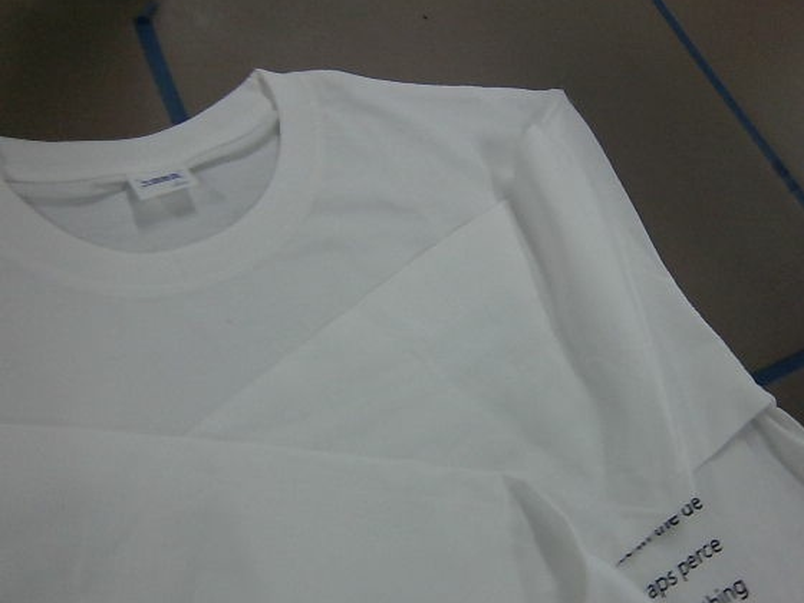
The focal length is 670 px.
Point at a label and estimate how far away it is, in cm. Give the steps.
Position in the image: (158, 184)
Opposite edges: (132, 188), (194, 178)
Apparent span = √((194 - 132)² + (188 - 178)²) = 63 px
Real span ≈ 3.2 cm
Depth = focal length × real span / apparent span = 670 × 3.2 / 63 = 34.0 cm
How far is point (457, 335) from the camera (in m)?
0.369
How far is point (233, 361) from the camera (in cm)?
33.0
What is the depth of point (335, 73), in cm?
42.7
